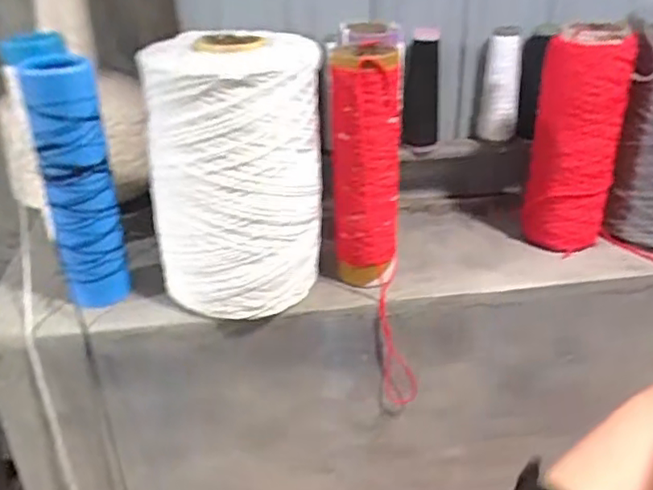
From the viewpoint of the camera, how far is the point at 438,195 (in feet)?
3.344

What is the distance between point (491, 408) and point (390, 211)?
345 millimetres

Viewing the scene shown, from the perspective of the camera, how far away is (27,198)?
96.8cm

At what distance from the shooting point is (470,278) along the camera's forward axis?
0.828 meters

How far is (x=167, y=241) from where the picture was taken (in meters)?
0.745

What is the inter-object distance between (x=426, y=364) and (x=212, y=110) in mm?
448

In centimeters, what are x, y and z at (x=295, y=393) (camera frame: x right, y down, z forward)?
(-4.2, 20.1, 84.9)

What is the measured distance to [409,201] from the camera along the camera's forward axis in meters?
1.006

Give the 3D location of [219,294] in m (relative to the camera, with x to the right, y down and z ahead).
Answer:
(-0.126, 0.058, 0.737)

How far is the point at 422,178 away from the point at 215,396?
0.456m

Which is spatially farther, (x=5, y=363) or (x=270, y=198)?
(x=5, y=363)

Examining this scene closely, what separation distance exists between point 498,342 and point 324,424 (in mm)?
267

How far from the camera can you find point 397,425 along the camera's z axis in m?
0.900

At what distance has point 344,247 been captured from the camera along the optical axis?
31.25 inches

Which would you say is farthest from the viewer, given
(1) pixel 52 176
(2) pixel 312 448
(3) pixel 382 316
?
(2) pixel 312 448

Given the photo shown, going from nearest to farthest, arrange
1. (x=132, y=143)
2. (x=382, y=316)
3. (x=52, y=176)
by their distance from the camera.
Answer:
(x=52, y=176), (x=382, y=316), (x=132, y=143)

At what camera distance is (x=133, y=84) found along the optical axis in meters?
0.964

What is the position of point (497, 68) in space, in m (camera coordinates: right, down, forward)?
(0.239, -0.247, 0.879)

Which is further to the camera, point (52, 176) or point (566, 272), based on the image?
point (566, 272)

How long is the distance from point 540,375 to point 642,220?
25.5 cm

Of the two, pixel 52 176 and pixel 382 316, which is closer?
pixel 52 176

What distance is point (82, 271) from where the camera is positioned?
76.5 centimetres

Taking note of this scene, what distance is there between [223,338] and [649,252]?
23.08 inches
